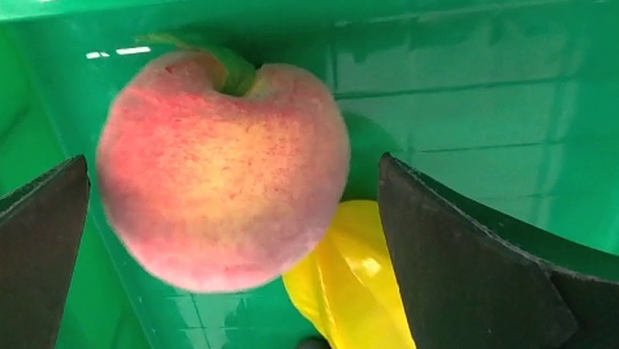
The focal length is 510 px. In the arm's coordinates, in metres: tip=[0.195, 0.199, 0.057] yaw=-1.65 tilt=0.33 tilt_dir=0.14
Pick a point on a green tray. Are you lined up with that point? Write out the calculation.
Green tray: pixel (500, 35)
Where the gripper would land: (231, 172)
Gap right in the picture: about 0.084 m
Gap up in the picture: about 0.029 m
Picture right, in the arm's axes = (cos(yaw), sin(yaw)) = (cos(-1.65), sin(-1.65)) = (-0.079, -0.997)
Picture up, in the arm's axes = (-sin(yaw), cos(yaw)) = (0.997, -0.079)
Move = gap right * picture right + gap up * picture up = 0.084 * (-0.079, -0.997) + 0.029 * (0.997, -0.079) = (0.022, -0.086) m
New position = tip + move = (0.195, 0.199) + (0.022, -0.086) = (0.217, 0.113) m
Length of the move = sqrt(0.022^2 + (-0.086)^2) = 0.089 m
Lined up (within 0.02 m)? 0.089 >= 0.02, so no
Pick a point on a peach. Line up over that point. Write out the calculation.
Peach: pixel (215, 167)
Where the gripper would land: (231, 172)
Gap right in the picture: about -0.002 m
Gap up in the picture: about 0.015 m
Picture right, in the arm's axes = (cos(yaw), sin(yaw)) = (cos(-1.65), sin(-1.65)) = (-0.079, -0.997)
Picture up, in the arm's axes = (-sin(yaw), cos(yaw)) = (0.997, -0.079)
Move = gap right * picture right + gap up * picture up = -0.002 * (-0.079, -0.997) + 0.015 * (0.997, -0.079) = (0.015, 0.001) m
New position = tip + move = (0.195, 0.199) + (0.015, 0.001) = (0.210, 0.200) m
Length of the move = sqrt(0.015^2 + 0.001^2) = 0.015 m
Already lined up (within 0.02 m)? 0.015 < 0.02, so yes
